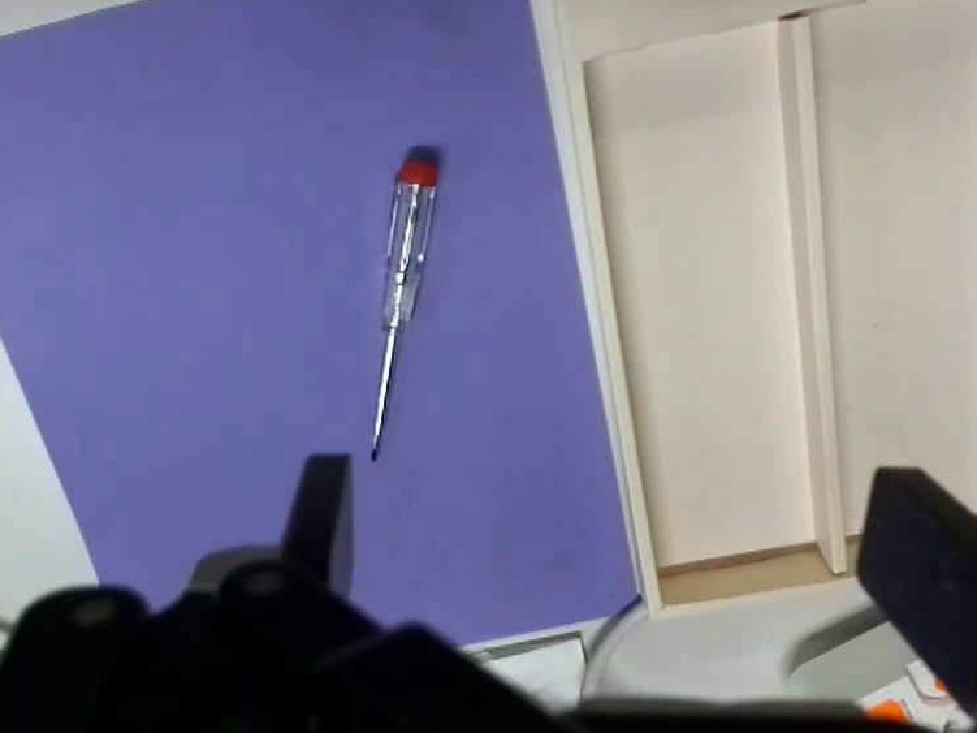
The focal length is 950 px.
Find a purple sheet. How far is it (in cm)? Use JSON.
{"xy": [165, 137], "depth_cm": 40.0}
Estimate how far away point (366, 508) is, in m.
0.461
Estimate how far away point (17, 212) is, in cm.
41.1
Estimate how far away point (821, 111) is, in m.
0.392
